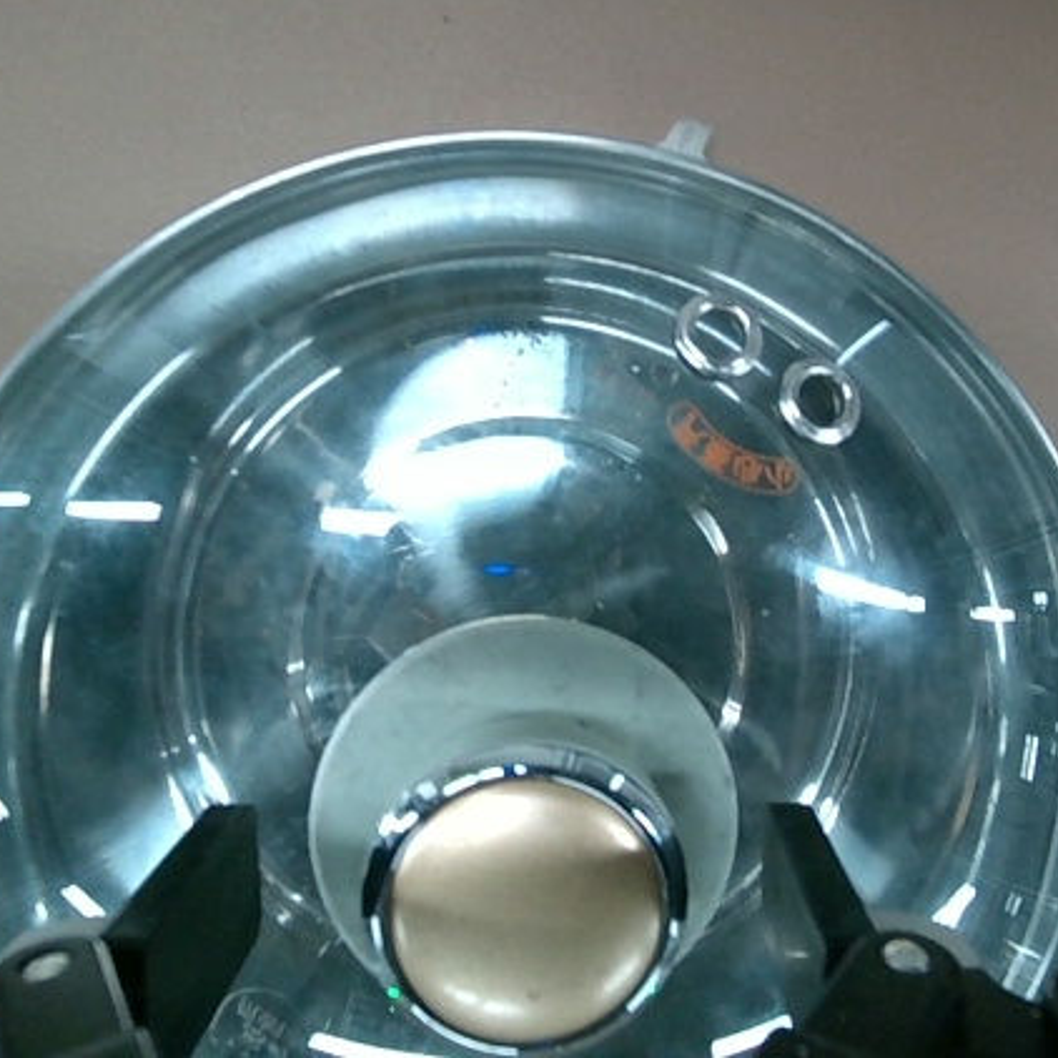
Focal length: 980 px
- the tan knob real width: 3.9 centimeters
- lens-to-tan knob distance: 13.7 centimeters
